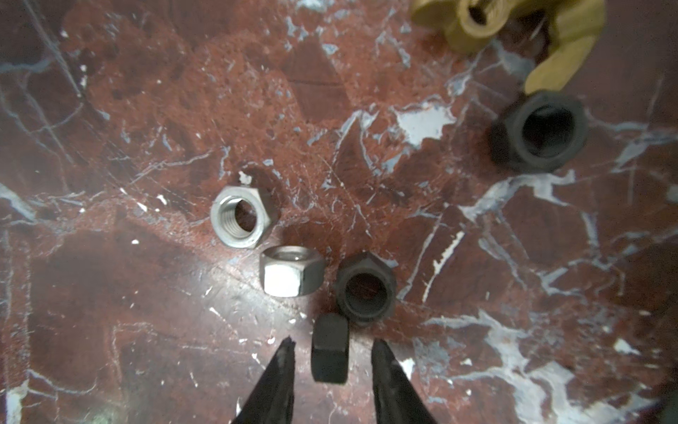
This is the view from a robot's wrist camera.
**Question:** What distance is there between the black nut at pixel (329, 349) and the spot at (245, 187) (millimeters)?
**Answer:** 66

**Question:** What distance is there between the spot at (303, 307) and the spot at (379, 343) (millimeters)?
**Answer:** 39

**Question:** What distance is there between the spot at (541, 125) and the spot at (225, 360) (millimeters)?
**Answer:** 168

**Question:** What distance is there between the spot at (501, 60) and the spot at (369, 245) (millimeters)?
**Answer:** 83

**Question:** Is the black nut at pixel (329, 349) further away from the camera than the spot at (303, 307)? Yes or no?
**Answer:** no

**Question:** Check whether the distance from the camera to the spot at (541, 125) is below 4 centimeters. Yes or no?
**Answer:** no

